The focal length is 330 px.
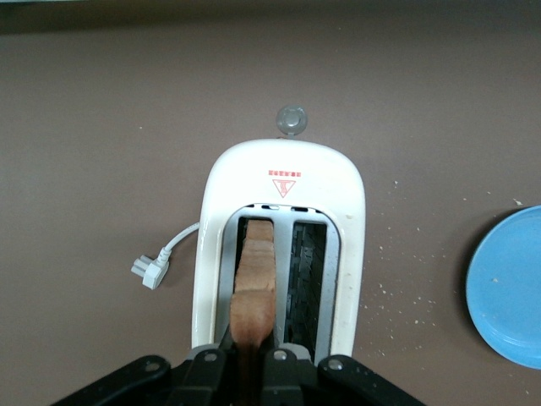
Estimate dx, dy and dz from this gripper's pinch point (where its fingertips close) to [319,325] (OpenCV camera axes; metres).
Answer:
(0.045, 0.028, 0.085)

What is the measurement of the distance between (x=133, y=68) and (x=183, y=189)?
0.520 feet

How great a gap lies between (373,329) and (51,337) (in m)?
0.41

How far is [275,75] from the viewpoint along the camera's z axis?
39.7cm

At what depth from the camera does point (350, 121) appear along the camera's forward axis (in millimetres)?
399

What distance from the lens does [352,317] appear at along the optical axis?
247 millimetres

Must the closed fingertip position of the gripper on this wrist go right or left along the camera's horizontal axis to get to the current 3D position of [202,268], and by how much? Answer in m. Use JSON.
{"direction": "left", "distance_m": 0.043}

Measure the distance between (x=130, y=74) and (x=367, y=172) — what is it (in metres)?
0.31

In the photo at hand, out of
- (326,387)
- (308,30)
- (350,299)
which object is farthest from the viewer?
(308,30)

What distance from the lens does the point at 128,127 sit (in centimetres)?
39.9

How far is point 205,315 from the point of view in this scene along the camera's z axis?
24.7cm

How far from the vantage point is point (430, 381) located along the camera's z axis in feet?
1.36

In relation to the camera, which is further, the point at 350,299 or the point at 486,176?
the point at 486,176

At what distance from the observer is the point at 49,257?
1.334 feet

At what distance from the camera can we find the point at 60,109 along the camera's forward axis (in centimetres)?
39.8

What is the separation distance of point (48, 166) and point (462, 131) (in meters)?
0.51

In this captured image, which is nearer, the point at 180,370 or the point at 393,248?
the point at 180,370

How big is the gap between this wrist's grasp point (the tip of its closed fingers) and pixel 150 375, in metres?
0.07

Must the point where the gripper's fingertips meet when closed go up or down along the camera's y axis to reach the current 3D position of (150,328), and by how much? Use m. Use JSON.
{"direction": "down", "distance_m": 0.091}

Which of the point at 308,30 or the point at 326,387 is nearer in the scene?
the point at 326,387

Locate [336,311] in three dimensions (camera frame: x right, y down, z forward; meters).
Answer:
(0.047, 0.078, 0.244)

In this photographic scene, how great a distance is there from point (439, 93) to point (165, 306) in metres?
0.43

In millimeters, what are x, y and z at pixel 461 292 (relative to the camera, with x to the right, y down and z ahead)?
(237, 107, 408)

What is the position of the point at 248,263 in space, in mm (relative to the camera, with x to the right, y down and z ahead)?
(-14, 31, 179)

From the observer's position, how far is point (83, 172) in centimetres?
40.2

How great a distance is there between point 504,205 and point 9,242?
61.8cm

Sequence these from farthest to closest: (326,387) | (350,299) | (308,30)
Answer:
(308,30) → (350,299) → (326,387)
